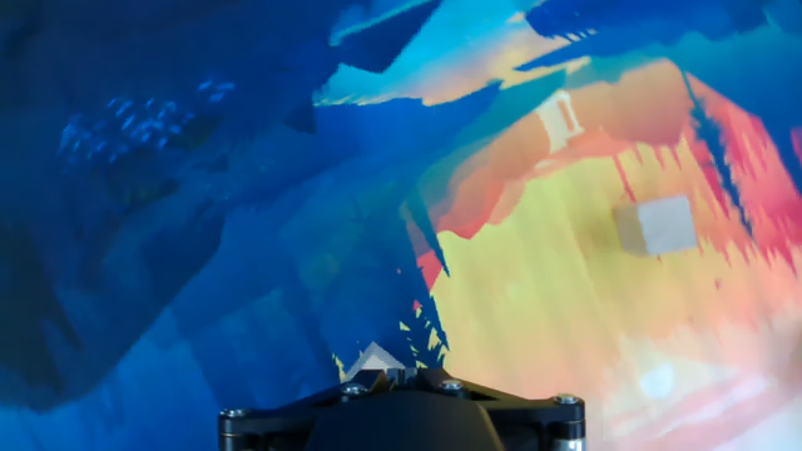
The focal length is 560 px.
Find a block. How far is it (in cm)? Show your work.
Position in the image: (656, 221)
Opposite edges: (650, 200), (660, 253)
Size in the image = sqrt((660 - 650)**2 + (253 - 200)**2) = 54 px
True size ~ 3.0 cm
Distance = focal length * true size / size in the image = 560 * 3.0 / 54 = 31.1 cm
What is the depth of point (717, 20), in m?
0.341
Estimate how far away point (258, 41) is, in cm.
32.5
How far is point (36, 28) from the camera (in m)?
0.317
